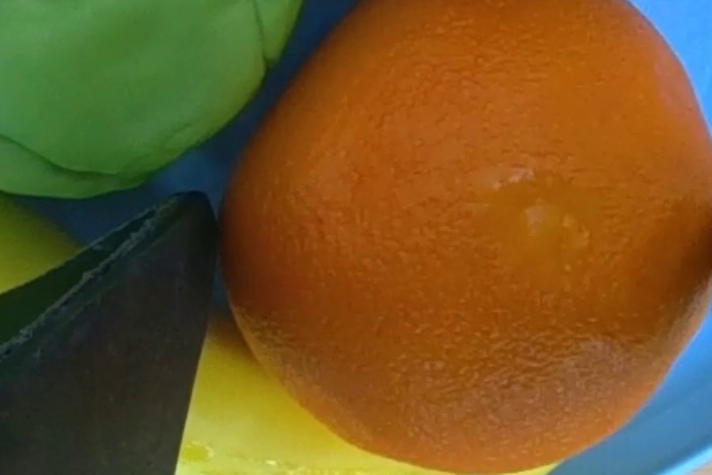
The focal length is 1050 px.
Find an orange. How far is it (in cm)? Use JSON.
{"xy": [473, 193], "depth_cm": 12.3}
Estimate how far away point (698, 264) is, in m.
0.138
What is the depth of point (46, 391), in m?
0.091
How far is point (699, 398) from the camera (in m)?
0.213
